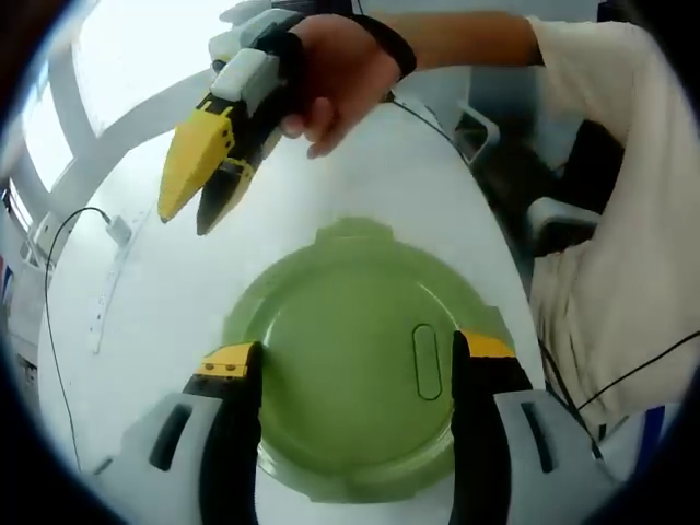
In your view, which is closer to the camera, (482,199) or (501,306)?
(501,306)

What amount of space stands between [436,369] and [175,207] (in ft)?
0.510

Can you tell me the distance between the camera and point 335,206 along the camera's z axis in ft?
0.901

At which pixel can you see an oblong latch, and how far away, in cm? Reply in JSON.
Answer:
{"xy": [427, 361], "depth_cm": 11.1}

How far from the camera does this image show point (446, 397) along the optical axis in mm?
99

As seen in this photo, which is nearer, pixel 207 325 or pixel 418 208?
pixel 207 325

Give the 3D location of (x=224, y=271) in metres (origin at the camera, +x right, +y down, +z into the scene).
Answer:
(-0.147, 0.023, 0.223)

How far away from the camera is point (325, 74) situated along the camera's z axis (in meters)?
0.134

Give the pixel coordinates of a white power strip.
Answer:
[115,232]

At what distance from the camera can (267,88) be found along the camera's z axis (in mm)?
101

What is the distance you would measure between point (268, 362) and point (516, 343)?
212 millimetres

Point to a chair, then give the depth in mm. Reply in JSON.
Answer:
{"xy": [547, 219], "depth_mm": 380}

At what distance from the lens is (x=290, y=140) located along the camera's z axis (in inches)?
15.06

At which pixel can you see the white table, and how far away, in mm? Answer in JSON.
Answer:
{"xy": [235, 247], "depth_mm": 242}

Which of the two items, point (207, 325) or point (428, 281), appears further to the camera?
point (207, 325)

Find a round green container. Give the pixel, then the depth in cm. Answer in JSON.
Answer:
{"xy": [339, 328], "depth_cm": 11.9}

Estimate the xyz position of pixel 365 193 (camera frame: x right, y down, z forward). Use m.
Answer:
(0.009, -0.073, 0.288)

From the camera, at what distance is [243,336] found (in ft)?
0.360

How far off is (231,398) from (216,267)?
0.665 ft

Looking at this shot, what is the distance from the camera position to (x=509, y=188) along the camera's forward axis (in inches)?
25.98

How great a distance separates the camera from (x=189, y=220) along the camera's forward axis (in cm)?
27.2

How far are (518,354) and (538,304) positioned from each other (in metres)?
0.207
